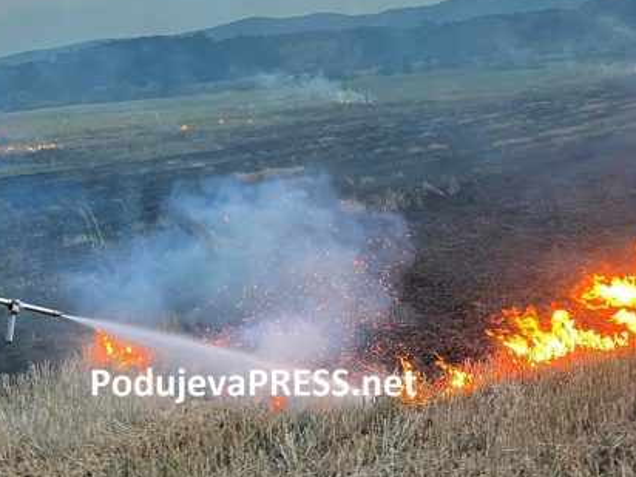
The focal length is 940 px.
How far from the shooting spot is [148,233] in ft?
62.7

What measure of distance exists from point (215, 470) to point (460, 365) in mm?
3588

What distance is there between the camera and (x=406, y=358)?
9.20m

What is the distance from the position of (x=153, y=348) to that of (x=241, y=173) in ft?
64.8

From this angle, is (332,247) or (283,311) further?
(332,247)

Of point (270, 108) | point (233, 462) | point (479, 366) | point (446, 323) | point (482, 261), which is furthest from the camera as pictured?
point (270, 108)

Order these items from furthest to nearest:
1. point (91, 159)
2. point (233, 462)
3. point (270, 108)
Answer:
1. point (270, 108)
2. point (91, 159)
3. point (233, 462)

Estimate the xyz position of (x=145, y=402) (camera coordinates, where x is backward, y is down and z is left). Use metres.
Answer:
(-7.40, 1.30, 1.37)

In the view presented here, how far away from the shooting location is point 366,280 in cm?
1275

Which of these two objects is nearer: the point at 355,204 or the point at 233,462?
the point at 233,462

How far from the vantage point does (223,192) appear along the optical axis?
25.2m

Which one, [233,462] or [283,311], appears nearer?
[233,462]

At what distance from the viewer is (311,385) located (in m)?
8.15

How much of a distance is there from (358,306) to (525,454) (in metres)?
6.13

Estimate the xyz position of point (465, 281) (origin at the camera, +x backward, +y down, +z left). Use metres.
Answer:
(-12.32, 0.57, -1.94)

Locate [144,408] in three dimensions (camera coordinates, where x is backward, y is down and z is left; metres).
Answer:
(-7.16, 1.31, 1.33)

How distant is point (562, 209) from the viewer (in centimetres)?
1835

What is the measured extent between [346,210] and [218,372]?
10.8m

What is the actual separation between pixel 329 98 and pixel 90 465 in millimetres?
74762

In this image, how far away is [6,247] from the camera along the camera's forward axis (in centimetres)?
1890

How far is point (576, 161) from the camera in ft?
87.4

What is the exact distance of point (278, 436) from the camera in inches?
243

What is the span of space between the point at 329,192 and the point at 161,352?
14.3 meters
